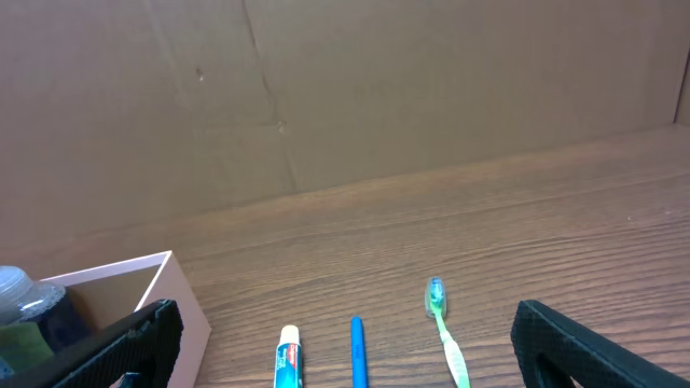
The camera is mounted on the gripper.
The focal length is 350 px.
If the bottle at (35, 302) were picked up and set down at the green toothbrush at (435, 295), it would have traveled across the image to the right.
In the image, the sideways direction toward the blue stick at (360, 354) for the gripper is right.
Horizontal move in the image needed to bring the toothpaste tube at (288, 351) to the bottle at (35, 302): left.
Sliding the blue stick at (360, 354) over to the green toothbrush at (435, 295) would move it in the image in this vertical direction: up.
